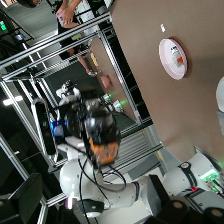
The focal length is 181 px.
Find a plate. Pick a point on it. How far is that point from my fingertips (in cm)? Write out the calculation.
Where the fingertips would meet: at (96, 178), depth ≈ 16.4 cm
Plate: at (170, 58), depth ≈ 79.0 cm
Ahead = object depth - fingertip depth = 79.0 - 16.4 = 62.6 cm
Right of the fingertips ≈ 28.3 cm
Down from the fingertips ≈ -30.0 cm
Distance = √(ahead² + right² + down²) = √(62.6² + 28.3² + (-30.0)²) = 75.0 cm
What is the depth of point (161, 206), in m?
0.113
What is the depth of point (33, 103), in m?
0.352
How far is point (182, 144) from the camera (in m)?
1.158
